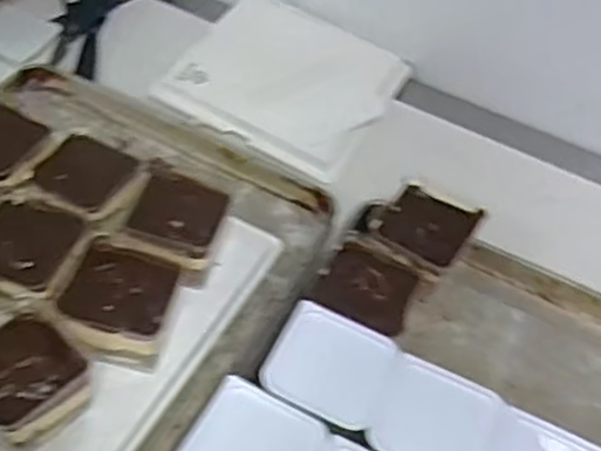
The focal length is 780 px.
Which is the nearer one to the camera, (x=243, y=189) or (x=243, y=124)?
(x=243, y=189)

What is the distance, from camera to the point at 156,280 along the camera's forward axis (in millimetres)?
656

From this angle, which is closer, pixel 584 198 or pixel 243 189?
pixel 243 189

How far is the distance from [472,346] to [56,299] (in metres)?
0.399

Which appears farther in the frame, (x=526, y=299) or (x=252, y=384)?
(x=526, y=299)

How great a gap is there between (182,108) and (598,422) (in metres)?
0.556

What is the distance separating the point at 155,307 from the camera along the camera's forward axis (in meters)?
0.638

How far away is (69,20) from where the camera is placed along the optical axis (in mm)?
1004

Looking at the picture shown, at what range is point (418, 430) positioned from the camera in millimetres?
608

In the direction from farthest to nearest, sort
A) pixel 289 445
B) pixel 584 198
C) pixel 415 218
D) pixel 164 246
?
pixel 584 198 > pixel 415 218 > pixel 164 246 > pixel 289 445

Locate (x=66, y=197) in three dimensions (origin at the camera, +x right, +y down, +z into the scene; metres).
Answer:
(-0.211, -0.025, 0.701)

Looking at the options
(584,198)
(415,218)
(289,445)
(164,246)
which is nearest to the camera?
(289,445)

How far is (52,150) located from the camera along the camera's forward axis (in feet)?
2.442

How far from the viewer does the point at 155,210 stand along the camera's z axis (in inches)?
28.00

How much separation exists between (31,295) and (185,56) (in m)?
0.437

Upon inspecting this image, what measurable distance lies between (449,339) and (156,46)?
1.714 ft

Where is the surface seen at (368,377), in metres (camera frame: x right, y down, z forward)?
(0.055, 0.124, 0.630)

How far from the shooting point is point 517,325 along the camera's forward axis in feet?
2.564

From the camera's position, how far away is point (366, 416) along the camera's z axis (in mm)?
613

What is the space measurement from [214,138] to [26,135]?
198 millimetres

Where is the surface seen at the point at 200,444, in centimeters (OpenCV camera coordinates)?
(-7.5, 16.5, 57.8)

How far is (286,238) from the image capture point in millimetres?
784

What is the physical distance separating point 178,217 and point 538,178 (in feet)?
1.464
